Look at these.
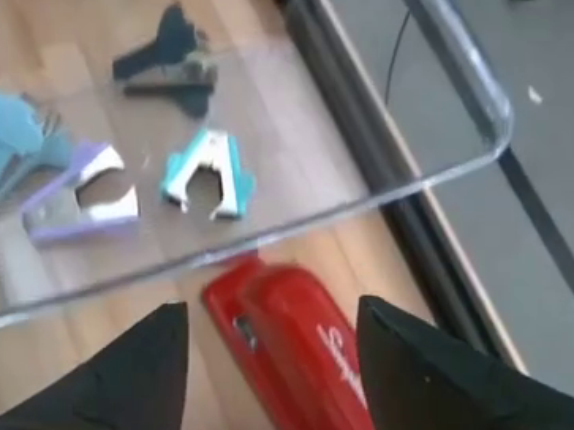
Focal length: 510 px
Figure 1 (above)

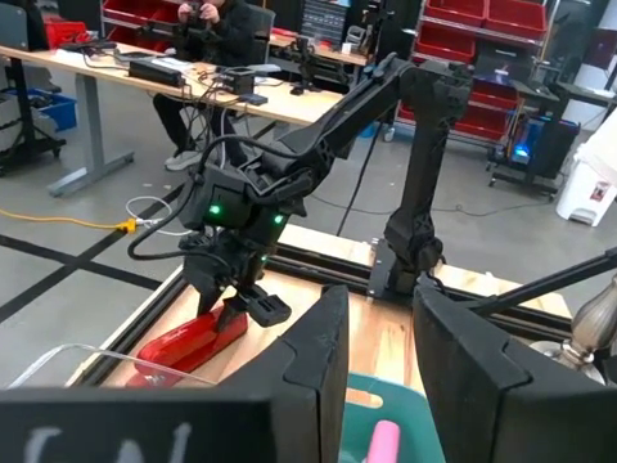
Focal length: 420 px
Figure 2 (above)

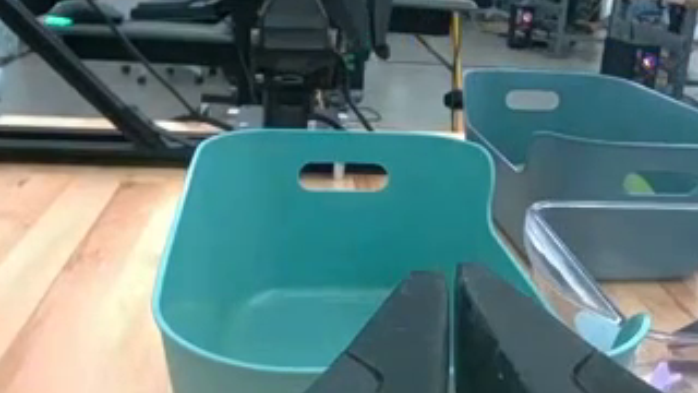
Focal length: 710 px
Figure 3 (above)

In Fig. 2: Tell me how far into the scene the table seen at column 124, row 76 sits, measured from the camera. 217.2 centimeters, roughly.
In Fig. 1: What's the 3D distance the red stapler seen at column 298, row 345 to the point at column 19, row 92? They're about 19.8 centimeters apart.
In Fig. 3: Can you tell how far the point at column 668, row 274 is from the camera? The camera is 55.5 centimeters from the point at column 668, row 274.
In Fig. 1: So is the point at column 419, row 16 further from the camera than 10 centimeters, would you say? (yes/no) yes
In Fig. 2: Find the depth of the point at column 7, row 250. It's roughly 218.1 centimeters from the lens.
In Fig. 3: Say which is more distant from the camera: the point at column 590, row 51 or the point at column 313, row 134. The point at column 590, row 51, I'd say.
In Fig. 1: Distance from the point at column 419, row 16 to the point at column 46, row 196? About 19.7 centimeters.
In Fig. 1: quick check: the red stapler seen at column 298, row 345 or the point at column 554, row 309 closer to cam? The red stapler seen at column 298, row 345 is nearer.
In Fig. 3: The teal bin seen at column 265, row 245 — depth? Around 48.8 centimeters.
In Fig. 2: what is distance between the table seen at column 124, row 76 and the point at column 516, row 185 359.1 centimeters
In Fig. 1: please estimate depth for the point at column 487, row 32 I'd say 159.8 centimeters.
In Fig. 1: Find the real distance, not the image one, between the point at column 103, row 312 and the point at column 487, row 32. approx 162.7 centimeters
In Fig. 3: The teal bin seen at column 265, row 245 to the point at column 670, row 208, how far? The distance is about 30.3 centimeters.
